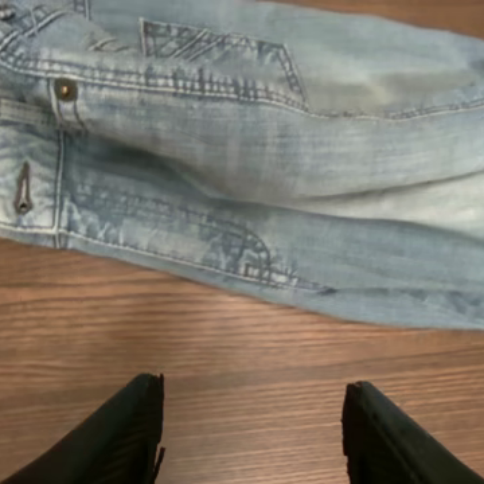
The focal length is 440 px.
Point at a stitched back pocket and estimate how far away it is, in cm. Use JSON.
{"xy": [253, 59], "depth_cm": 32.7}
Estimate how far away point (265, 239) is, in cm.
28.2
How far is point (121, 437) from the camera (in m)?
0.07
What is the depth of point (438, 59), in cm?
34.8
